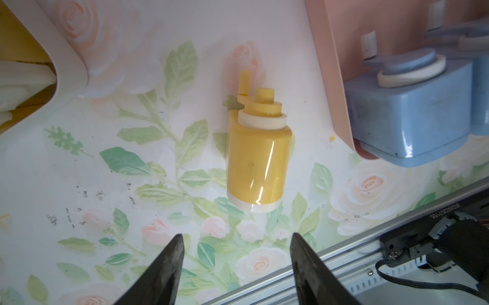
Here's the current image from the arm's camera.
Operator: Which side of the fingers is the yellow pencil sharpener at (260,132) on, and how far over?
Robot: 1.5 centimetres right
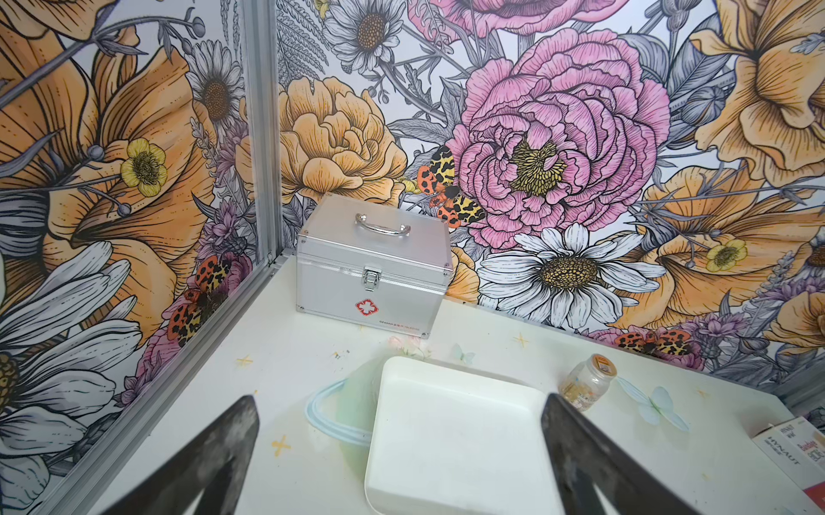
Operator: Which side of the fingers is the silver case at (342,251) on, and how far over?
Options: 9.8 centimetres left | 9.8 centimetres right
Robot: 9.8 centimetres left
